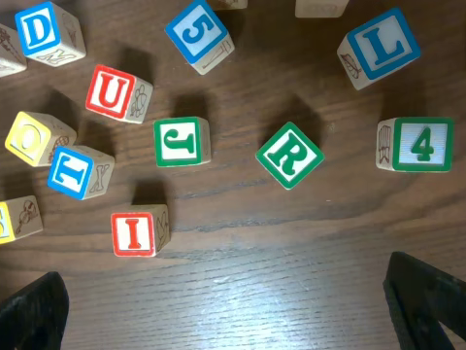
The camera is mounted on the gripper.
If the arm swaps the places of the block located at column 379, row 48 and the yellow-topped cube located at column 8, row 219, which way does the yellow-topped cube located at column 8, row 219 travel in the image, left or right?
right
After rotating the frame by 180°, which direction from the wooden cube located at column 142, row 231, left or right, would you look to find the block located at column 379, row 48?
left
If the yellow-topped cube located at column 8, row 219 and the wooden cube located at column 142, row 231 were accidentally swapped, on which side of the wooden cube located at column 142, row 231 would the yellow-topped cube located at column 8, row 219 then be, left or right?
right
